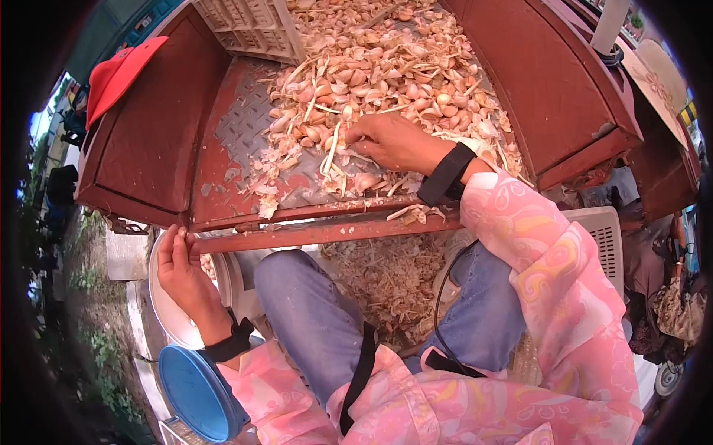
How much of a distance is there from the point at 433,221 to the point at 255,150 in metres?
0.320

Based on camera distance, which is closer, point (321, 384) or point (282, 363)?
point (282, 363)

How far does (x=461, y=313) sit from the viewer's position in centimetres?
31.9

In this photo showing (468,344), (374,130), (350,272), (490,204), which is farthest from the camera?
(350,272)

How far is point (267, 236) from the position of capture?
321 mm

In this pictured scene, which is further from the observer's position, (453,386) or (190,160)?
(190,160)

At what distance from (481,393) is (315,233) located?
0.301 m

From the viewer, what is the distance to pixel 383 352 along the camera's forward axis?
0.386m

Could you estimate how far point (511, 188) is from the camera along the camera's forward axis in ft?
0.630

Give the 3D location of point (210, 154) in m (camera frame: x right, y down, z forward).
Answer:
(-0.303, -0.142, 0.358)

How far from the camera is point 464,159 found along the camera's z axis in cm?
21.1

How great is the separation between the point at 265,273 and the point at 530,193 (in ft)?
1.189

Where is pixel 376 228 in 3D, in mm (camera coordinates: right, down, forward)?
(16, 2, 325)

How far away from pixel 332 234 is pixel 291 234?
0.062m

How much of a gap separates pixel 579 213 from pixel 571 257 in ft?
1.428

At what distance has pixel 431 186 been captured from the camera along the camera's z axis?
21.7cm

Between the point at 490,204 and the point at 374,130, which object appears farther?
the point at 374,130

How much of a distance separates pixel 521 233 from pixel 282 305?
322 millimetres

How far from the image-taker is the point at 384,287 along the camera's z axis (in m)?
0.649

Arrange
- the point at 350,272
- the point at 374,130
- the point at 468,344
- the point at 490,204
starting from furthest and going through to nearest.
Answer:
the point at 350,272, the point at 468,344, the point at 374,130, the point at 490,204

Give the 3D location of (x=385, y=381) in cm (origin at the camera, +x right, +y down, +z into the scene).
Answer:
(3.4, 25.5, 31.7)

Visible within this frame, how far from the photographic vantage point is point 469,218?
0.804ft

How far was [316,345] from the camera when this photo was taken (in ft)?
1.037
